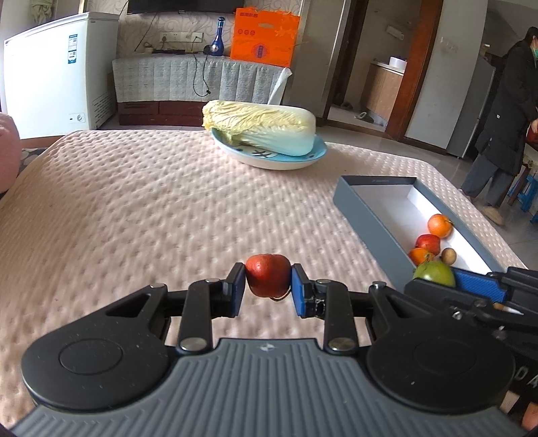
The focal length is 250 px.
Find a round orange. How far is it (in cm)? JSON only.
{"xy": [439, 225], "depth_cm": 30.9}
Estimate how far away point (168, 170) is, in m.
0.34
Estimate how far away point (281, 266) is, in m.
0.15
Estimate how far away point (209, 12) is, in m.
1.46
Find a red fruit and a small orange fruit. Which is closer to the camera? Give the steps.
Red fruit: at (268, 272), depth ≈ 14.3 cm
Small orange fruit: at (419, 255), depth ≈ 24.0 cm
Depths: 14.3 < 24.0
Answer: red fruit
